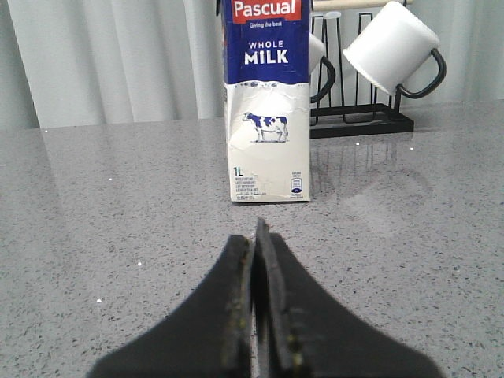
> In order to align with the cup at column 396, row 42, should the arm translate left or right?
right
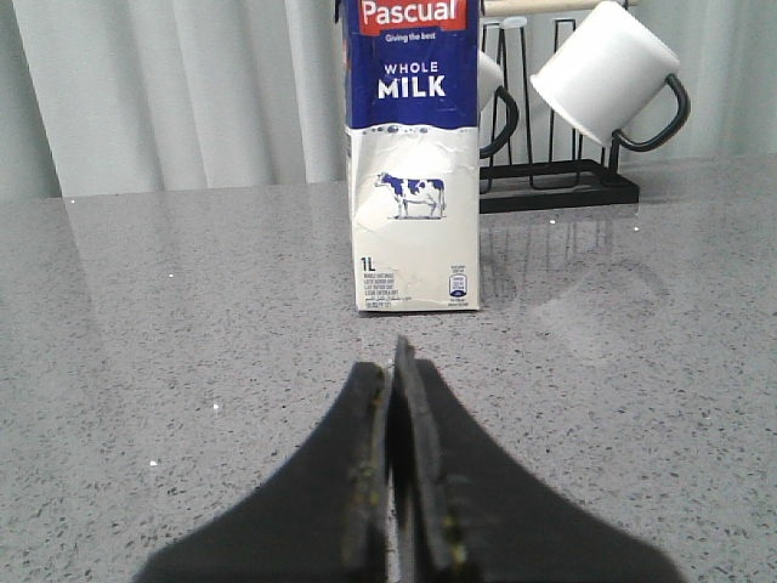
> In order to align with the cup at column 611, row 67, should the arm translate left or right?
right
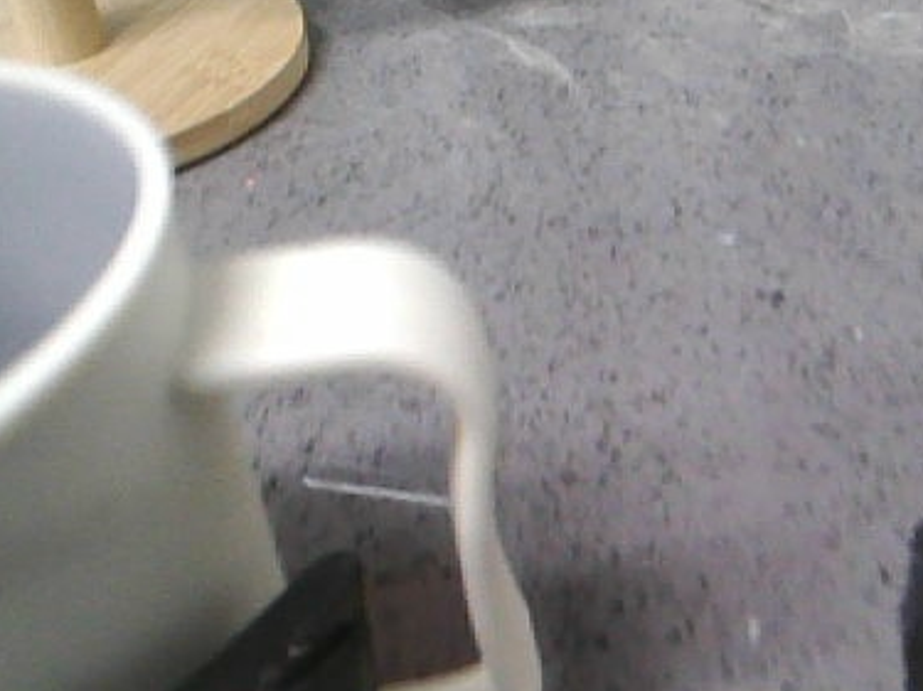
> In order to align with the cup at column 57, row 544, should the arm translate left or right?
left
